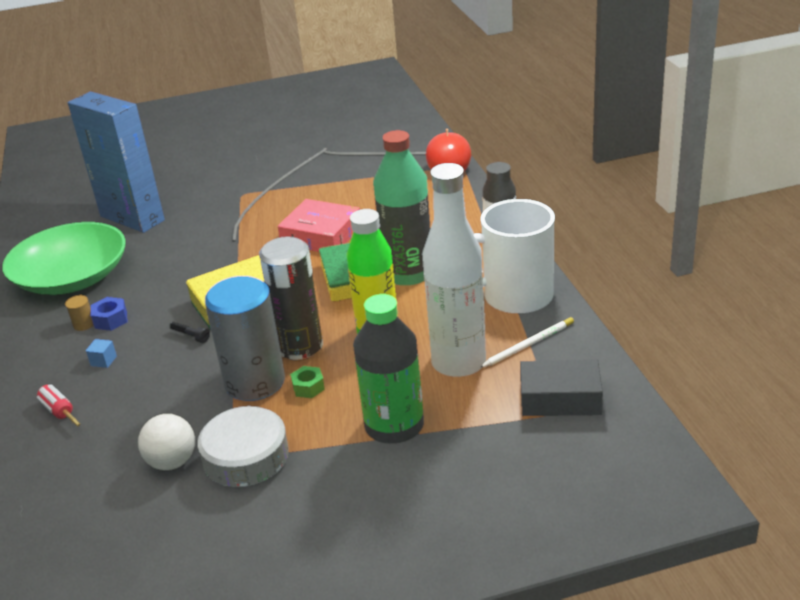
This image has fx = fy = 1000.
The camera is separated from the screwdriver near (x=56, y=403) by 106 cm.
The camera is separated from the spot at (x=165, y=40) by 462 cm.
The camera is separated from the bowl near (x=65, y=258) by 134 cm.
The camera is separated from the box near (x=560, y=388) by 100 cm.
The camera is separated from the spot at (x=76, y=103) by 133 cm.
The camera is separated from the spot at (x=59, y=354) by 117 cm.
